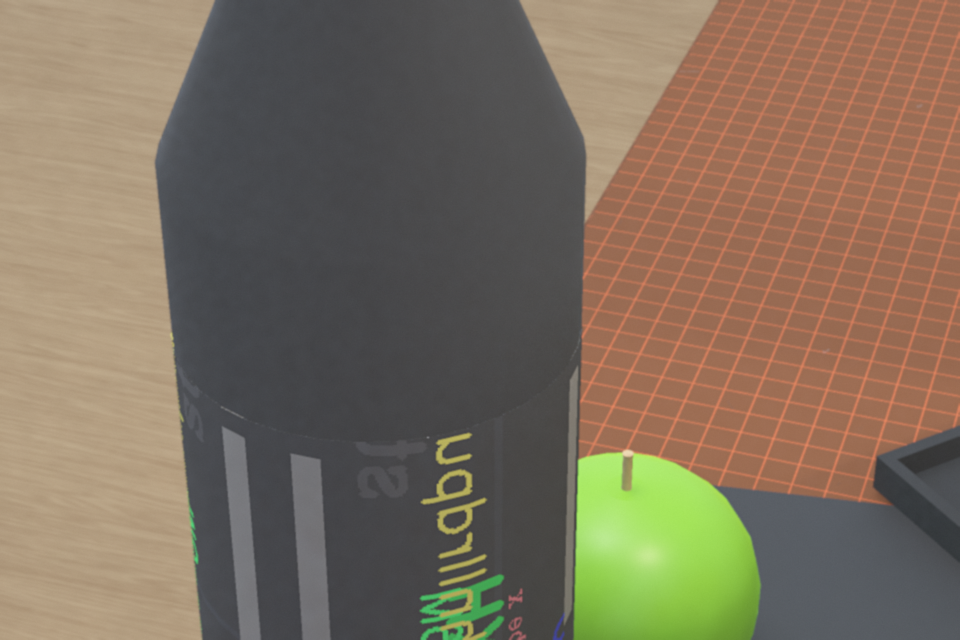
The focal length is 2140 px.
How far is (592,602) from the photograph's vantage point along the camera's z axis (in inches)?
19.12

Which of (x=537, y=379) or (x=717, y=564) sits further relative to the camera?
(x=717, y=564)

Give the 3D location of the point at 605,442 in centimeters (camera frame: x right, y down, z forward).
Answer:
(3.6, 3.5, 62.0)

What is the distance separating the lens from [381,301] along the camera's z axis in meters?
0.351

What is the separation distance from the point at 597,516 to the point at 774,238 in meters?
0.242

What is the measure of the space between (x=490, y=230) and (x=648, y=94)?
6.568 feet

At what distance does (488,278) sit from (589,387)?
11.40 inches

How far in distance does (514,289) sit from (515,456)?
0.116 ft

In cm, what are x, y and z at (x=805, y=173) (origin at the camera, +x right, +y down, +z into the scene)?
(11.4, -5.1, 74.9)

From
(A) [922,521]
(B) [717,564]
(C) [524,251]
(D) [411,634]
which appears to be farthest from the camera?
(A) [922,521]

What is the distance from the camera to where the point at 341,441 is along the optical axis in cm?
36.7

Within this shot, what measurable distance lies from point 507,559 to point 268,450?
1.99 inches

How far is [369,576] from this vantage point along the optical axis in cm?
38.4

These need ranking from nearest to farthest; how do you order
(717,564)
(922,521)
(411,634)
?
(411,634), (717,564), (922,521)

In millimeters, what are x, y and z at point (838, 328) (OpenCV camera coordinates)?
(112, 3, 668)

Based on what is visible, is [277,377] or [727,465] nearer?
[277,377]

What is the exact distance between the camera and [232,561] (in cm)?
39.6

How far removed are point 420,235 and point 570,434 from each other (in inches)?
2.62

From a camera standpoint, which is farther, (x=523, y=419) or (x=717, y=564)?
(x=717, y=564)

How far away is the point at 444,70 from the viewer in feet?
1.132

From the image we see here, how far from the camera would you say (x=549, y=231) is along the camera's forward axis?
36.2cm

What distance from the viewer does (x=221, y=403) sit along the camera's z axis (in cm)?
37.5

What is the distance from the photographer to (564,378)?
386mm
